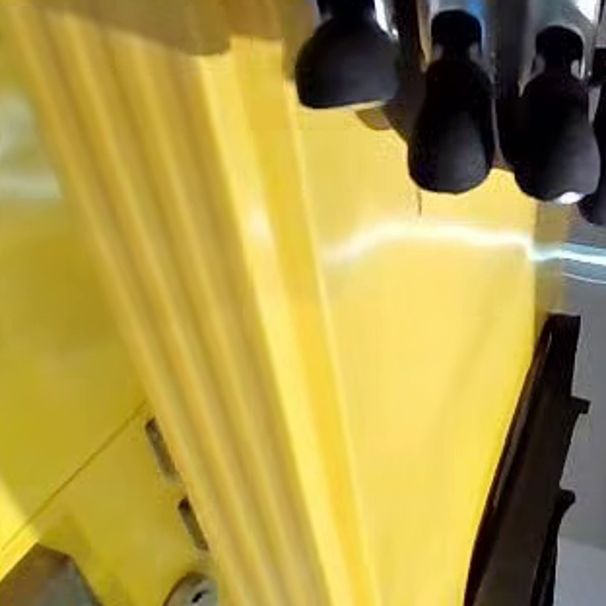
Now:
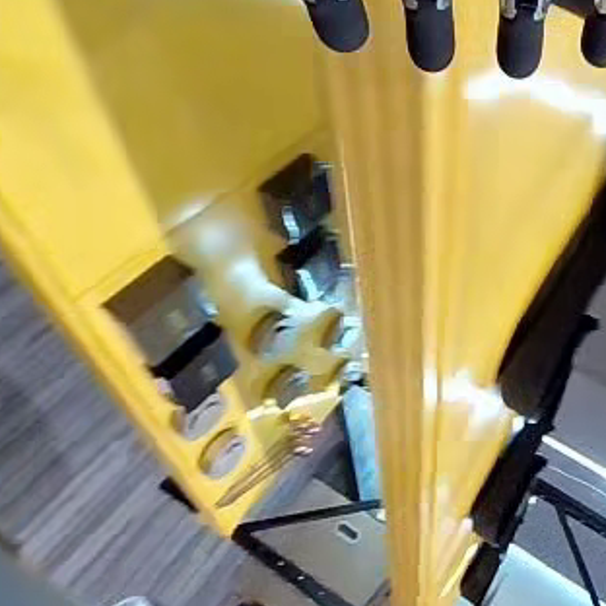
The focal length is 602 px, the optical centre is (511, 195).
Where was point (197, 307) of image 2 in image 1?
[85, 600]
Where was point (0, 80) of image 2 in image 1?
out of view
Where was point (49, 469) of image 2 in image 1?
out of view
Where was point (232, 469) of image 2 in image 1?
out of view
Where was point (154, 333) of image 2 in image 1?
out of view
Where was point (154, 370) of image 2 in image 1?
out of view
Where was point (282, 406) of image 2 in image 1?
out of view
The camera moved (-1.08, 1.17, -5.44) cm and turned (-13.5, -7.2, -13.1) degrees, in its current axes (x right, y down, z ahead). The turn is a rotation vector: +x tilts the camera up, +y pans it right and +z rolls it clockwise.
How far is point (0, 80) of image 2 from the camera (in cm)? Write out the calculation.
In image 1: out of view, so can't triangulate
Estimated depth ~ 53.4 cm
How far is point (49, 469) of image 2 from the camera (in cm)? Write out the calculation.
In image 1: out of view, so can't triangulate
Estimated depth ~ 97.6 cm
